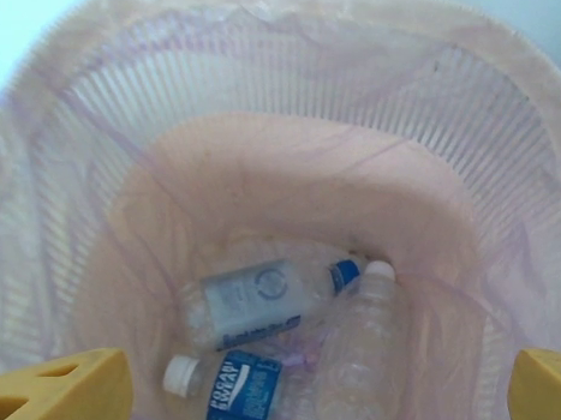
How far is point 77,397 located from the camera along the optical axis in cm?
7.9

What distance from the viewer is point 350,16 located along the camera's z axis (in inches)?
9.11

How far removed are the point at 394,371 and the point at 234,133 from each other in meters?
0.21

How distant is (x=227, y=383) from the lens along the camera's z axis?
1.220 feet

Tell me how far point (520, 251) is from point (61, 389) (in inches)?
8.11

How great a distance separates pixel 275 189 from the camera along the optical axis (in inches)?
15.77

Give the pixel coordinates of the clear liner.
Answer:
(294, 5)

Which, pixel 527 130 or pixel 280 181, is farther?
pixel 280 181

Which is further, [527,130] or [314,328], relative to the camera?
[314,328]

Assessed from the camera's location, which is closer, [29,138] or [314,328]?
[29,138]

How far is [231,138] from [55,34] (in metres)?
0.14

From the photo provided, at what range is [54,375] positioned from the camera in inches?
3.32

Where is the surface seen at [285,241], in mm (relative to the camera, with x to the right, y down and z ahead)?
(6, 32, 481)

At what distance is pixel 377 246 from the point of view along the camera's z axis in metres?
0.45

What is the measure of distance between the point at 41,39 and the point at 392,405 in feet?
1.00

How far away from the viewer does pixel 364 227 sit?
42.6 cm

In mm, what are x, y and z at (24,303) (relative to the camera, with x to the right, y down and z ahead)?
(-112, 41, 217)

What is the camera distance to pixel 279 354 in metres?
0.42
